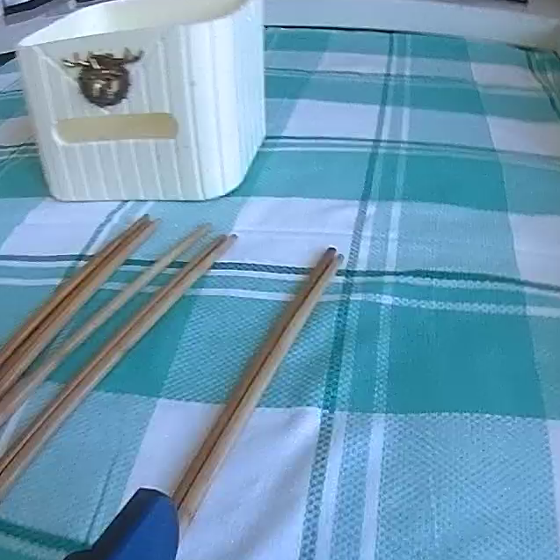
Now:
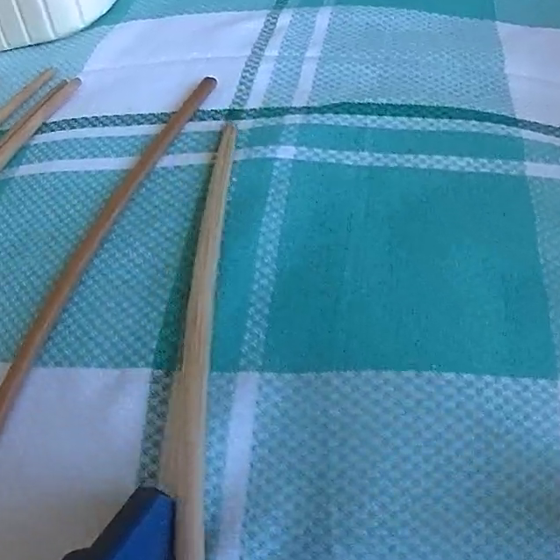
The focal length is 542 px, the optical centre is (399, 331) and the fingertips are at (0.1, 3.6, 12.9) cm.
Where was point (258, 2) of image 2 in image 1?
[350, 193]
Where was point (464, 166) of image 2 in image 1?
[491, 310]
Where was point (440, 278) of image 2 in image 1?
[479, 368]
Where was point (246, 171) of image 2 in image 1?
[364, 308]
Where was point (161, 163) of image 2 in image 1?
[309, 299]
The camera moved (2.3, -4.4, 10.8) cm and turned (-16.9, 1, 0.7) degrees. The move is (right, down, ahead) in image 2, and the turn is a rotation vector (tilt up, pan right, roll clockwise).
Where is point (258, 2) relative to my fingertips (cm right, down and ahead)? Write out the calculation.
In image 1: (350, 193)
Lens distortion: too large to triangulate
Depth by eye ≈ 20.5 cm
Right of the camera ≈ -6.3 cm
Down from the camera ≈ -14.9 cm
Offset = (right, down, depth) - fingertips = (-6.3, -14.9, 20.5) - (0.1, 3.6, 12.9) = (-6.4, -18.5, 7.6) cm
Would the fingertips close on that exact spot? no
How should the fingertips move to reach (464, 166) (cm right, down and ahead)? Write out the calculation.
In image 1: (491, 310)
Lens distortion: too large to triangulate
Depth by eye ≈ 16.2 cm
Right of the camera ≈ 2.0 cm
Down from the camera ≈ -5.1 cm
Offset = (right, down, depth) - fingertips = (2.0, -5.1, 16.2) - (0.1, 3.6, 12.9) = (1.9, -8.7, 3.3) cm
Would the fingertips close on that exact spot? no
